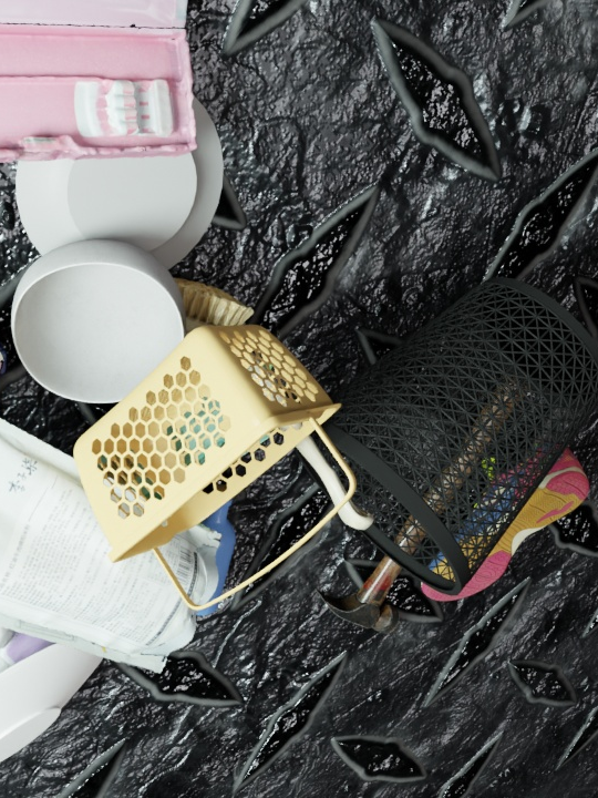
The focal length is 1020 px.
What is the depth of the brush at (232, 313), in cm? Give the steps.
Edges: (175, 281), (371, 521)
Physical span parallel to the image plane ≈ 26.3 cm
Apparent span = √((371 - 175)² + (521 - 281)²) = 310 px
Distance from the camera = focal length × physical span / apparent span = 1020 × 26.3 / 310 = 86.5 cm
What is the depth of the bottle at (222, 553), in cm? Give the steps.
Edges: (222, 505), (214, 614)
Physical span parallel to the image plane ≈ 10.5 cm
Apparent span = √((222 - 214)² + (614 - 505)²) = 109 px
Distance from the camera = focal length × physical span / apparent span = 1020 × 10.5 / 109 = 98.3 cm
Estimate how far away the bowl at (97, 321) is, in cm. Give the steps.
Edges: (10, 321), (183, 321)
Physical span parallel to the image plane ≈ 13.5 cm
Apparent span = 183 - 10 = 173 px
Distance from the camera = focal length × physical span / apparent span = 1020 × 13.5 / 173 = 79.6 cm
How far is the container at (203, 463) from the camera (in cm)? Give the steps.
Edges: (101, 528), (338, 404)
Physical span parallel to the image plane ≈ 20.5 cm
Apparent span = √((338 - 101)² + (528 - 404)²) = 267 px
Distance from the camera = focal length × physical span / apparent span = 1020 × 20.5 / 267 = 78.3 cm
